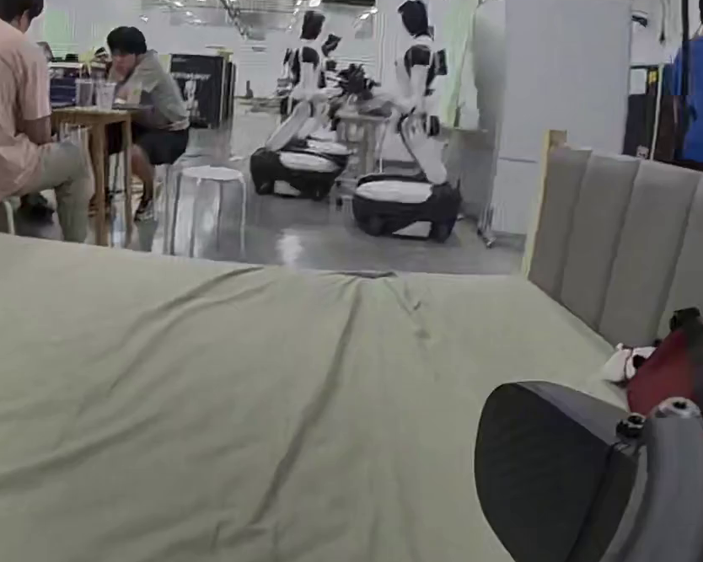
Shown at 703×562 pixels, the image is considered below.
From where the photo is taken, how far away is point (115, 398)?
1.866 feet

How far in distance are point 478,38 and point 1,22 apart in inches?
130.39

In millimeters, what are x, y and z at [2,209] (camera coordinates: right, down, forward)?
(-1197, -194, 1349)

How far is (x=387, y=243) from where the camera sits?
3.044 metres

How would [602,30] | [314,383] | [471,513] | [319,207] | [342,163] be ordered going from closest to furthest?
[471,513], [314,383], [602,30], [319,207], [342,163]

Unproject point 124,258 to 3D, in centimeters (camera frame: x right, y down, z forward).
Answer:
(-50.5, -3.6, 99.9)

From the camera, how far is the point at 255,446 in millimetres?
559

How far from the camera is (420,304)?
1.027 metres

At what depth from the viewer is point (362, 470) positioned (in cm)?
55.7

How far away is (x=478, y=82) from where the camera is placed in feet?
11.261

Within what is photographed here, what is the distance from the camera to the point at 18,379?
0.535m

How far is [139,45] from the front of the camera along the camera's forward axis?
2234mm

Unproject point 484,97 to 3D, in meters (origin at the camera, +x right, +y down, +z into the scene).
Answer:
(1.035, -1.276, 3.343)

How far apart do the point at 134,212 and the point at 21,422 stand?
252.7cm

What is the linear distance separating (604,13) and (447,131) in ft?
4.814

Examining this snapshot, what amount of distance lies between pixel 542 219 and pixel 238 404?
2.889ft

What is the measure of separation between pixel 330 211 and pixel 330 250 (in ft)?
3.071

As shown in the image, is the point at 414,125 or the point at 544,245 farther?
the point at 414,125

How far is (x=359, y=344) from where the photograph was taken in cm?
83.9

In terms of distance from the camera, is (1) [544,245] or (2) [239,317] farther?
(1) [544,245]

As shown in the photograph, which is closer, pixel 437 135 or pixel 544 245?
pixel 544 245

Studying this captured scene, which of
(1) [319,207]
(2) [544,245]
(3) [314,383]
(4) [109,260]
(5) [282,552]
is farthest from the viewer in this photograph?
(1) [319,207]

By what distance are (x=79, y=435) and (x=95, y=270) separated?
1.689 feet
